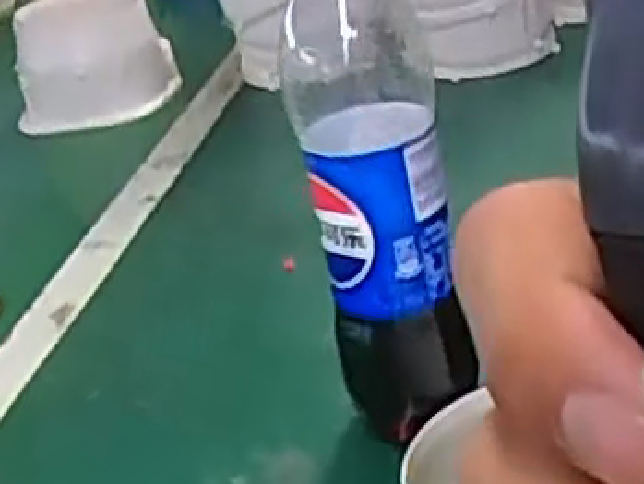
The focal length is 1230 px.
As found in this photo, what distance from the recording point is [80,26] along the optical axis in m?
1.096

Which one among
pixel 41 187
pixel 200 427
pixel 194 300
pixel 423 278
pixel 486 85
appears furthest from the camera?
pixel 41 187

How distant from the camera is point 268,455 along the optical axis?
57.8cm

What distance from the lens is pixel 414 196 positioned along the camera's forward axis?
1.697 feet

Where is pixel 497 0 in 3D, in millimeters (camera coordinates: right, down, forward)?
(142, -195, 985)

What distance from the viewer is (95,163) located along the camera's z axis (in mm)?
1274

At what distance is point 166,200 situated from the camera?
910 mm

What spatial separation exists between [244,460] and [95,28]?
2.058 ft

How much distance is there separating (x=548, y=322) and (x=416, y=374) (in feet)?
1.380

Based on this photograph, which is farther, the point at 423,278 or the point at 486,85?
the point at 486,85

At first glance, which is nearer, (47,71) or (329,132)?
(329,132)

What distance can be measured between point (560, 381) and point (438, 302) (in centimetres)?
40.1

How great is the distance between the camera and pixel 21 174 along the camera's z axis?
53.14 inches

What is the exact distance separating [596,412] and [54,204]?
124.2 cm

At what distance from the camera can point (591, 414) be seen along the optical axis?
0.133 metres

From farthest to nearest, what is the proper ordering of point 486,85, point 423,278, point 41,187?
point 41,187
point 486,85
point 423,278

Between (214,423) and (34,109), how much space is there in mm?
591

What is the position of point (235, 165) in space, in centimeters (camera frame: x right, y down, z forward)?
(-6.9, -6.1, 98.4)

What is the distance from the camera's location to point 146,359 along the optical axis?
2.261ft

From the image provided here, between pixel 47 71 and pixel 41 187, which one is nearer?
pixel 47 71

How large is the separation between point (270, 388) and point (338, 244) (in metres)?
0.137

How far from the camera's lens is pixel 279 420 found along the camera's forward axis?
60.1cm

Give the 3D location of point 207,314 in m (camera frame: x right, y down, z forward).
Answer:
(-0.069, 0.044, 0.747)
